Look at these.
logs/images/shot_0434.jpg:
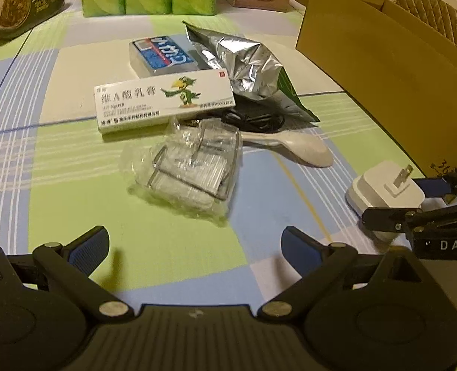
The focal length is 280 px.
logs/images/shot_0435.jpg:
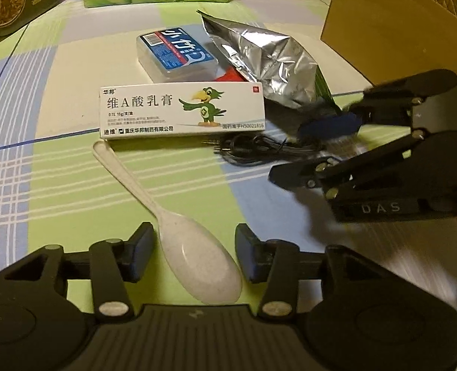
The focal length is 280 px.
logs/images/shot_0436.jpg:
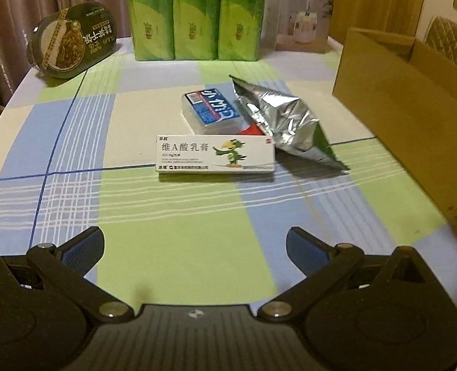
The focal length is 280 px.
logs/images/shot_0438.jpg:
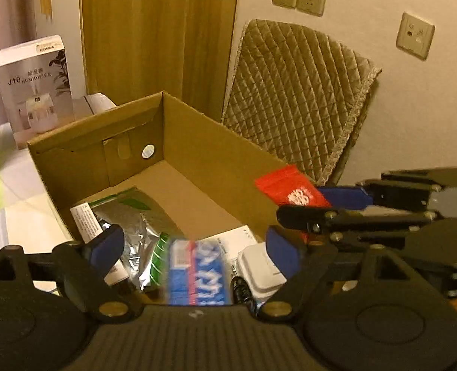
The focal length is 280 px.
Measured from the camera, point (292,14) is 64.7 centimeters away.
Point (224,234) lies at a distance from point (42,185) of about 29.8 centimeters.
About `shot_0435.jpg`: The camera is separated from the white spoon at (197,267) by 14.0 centimeters.
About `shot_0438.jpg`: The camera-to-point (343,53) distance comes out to 56.1 centimeters.
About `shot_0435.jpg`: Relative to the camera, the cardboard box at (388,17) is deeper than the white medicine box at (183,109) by 5.0 centimeters.
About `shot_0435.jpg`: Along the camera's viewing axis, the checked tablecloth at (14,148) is 17.9 centimeters out.
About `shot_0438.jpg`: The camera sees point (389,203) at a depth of 18.5 centimeters.
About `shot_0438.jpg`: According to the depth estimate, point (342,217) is 15.4 centimeters from the camera.
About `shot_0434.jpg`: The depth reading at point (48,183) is 18.5 centimeters.
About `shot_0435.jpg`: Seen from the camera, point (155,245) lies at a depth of 15.6 centimeters.
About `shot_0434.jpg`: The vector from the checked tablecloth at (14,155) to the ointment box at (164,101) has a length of 14.5 centimeters.
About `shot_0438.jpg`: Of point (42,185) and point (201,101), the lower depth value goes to point (42,185).
